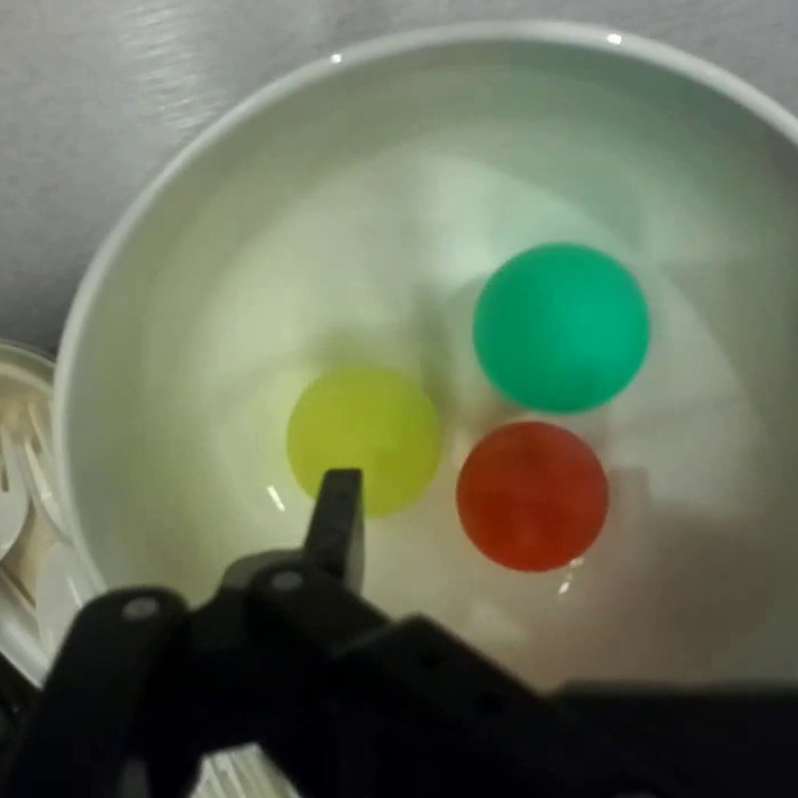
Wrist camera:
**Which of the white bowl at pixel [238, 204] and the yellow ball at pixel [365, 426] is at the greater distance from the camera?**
yellow ball

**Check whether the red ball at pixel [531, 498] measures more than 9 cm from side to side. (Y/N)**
N

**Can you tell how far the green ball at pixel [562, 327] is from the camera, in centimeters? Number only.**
19.3

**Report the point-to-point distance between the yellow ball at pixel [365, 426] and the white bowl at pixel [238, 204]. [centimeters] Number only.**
6.1

